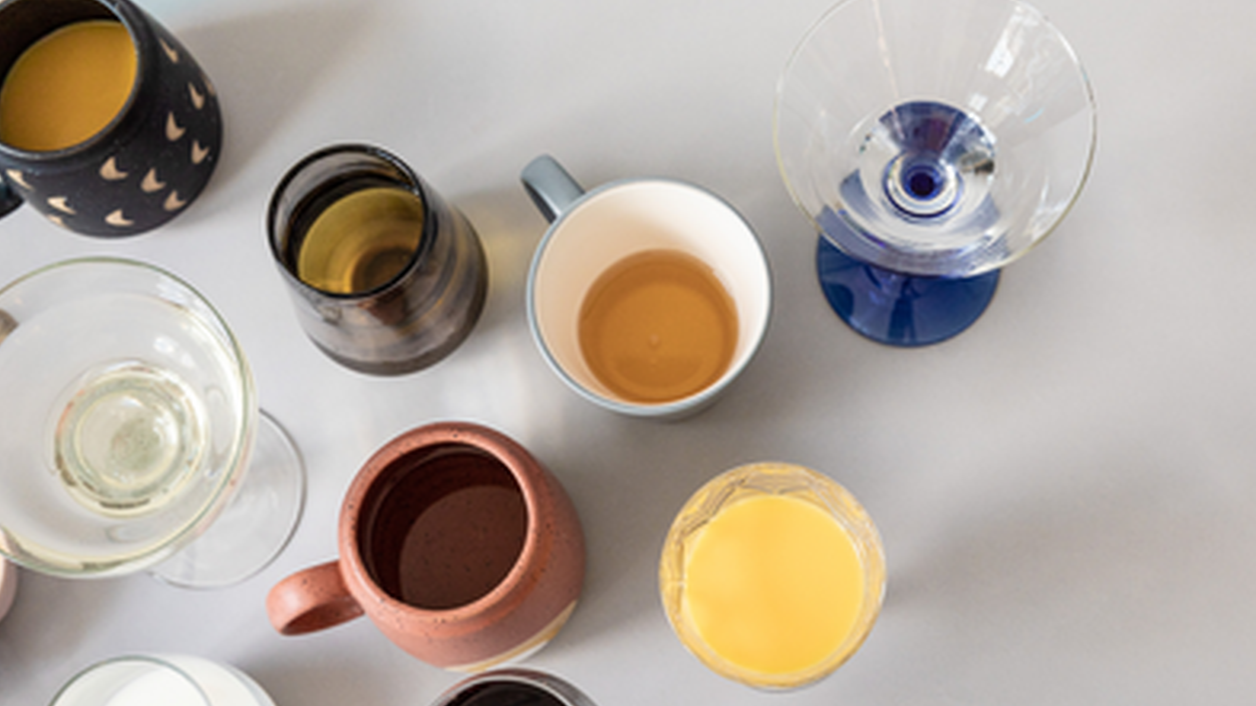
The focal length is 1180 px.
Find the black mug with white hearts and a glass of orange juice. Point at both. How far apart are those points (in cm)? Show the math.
Black mug with white hearts: at (75, 116), depth ≈ 45.2 cm
Glass of orange juice: at (771, 576), depth ≈ 43.3 cm
Offset across the image ≈ 31.9 cm
Depth offset = 45.2 - 43.3 = 1.9 cm
Distance = √(offset across the image² + depth offset²) = √(31.9² + 1.9²) = 32.0 cm
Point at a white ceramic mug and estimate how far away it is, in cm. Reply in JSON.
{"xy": [618, 241], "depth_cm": 44.0}
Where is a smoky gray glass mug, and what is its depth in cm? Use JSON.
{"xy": [375, 260], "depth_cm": 45.3}
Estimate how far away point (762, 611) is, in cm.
43.1
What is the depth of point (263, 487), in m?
0.464
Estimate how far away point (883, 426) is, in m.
0.456
